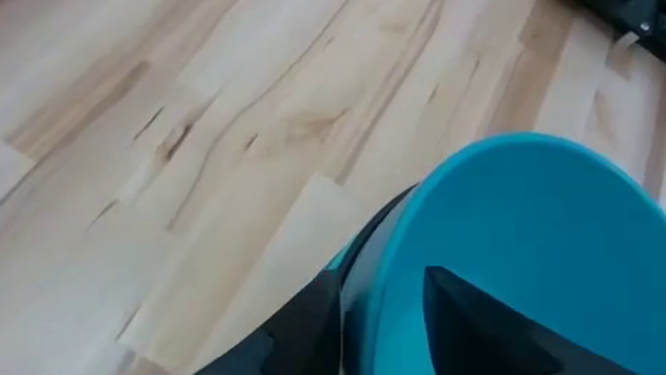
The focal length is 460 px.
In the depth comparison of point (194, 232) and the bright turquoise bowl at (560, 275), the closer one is the bright turquoise bowl at (560, 275).
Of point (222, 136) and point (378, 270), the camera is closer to point (378, 270).
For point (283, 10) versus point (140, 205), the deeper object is point (283, 10).
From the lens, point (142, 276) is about 9.8 inches away.
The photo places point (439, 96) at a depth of 14.2 inches.
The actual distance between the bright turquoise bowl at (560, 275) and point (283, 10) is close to 10.6 inches.
